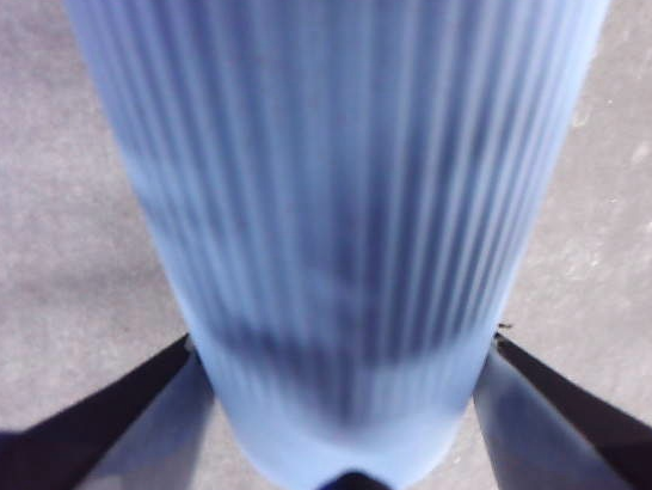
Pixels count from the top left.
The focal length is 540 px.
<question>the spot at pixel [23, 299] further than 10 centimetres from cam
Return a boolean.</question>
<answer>true</answer>
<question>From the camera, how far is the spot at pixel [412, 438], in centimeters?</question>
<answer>about 10.1 centimetres</answer>
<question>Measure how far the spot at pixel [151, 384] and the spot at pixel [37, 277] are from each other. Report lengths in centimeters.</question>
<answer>about 11.0 centimetres</answer>
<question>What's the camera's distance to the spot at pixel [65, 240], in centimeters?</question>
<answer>about 18.2 centimetres</answer>
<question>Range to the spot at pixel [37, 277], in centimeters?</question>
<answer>about 18.4 centimetres</answer>
